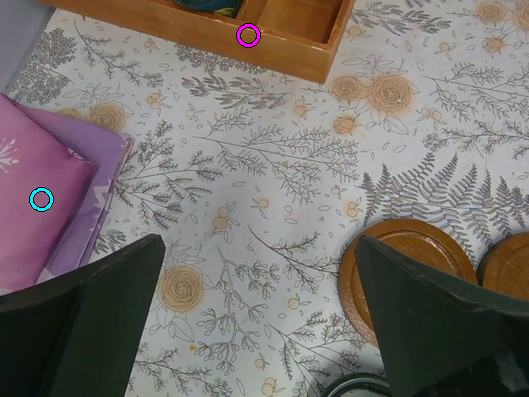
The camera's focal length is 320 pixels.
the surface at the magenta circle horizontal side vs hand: Left.
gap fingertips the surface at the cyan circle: 8.0 inches.
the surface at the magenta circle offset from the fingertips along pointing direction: 8.4 inches.
